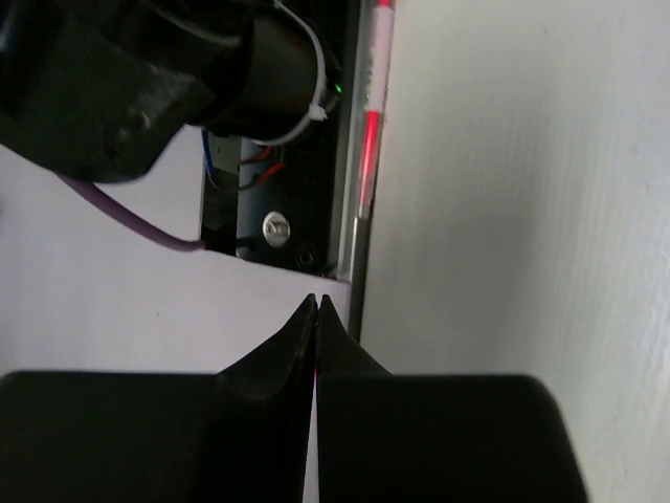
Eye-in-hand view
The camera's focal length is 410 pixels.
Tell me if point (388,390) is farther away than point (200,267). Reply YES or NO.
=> NO
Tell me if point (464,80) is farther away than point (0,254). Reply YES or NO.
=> NO
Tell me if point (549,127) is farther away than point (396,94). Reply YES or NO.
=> NO
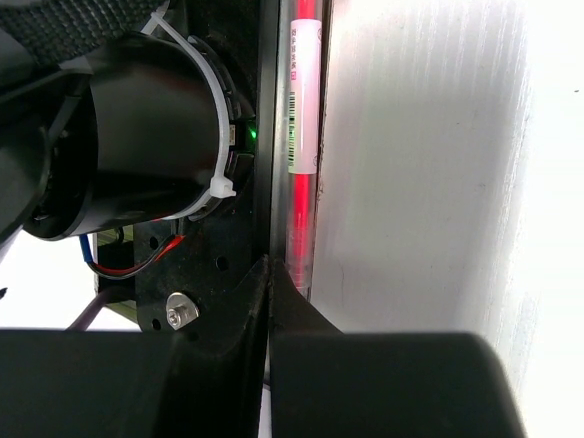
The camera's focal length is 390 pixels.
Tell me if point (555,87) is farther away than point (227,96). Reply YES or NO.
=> NO
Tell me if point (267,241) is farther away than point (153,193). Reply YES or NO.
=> YES
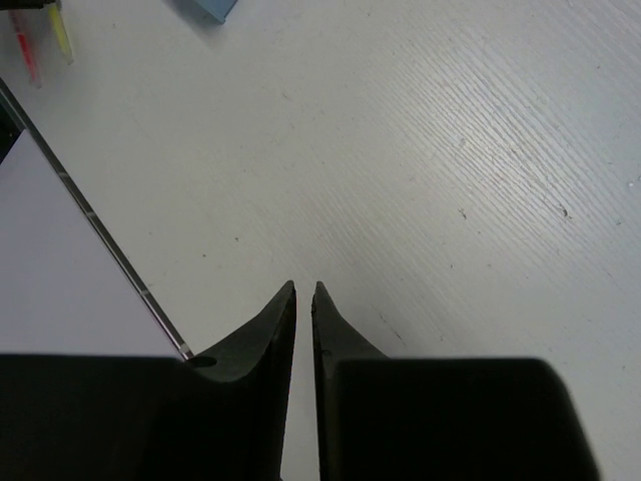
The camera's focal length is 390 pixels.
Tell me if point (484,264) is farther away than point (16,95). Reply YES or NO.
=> NO
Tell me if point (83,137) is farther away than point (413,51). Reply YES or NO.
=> YES
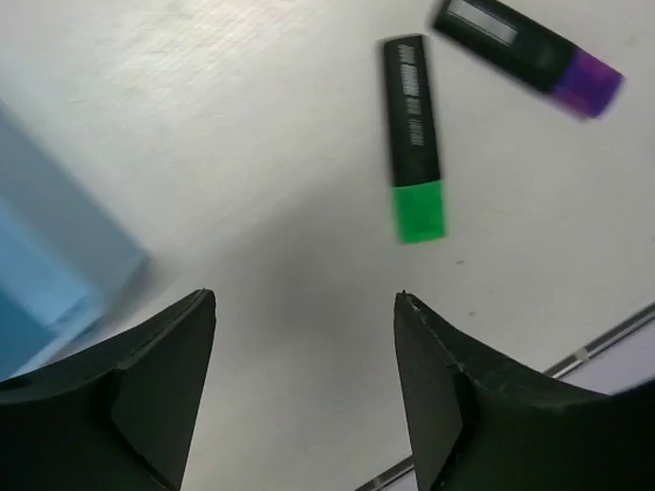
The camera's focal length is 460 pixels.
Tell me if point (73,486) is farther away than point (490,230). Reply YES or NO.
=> NO
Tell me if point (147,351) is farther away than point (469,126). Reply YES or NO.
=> NO
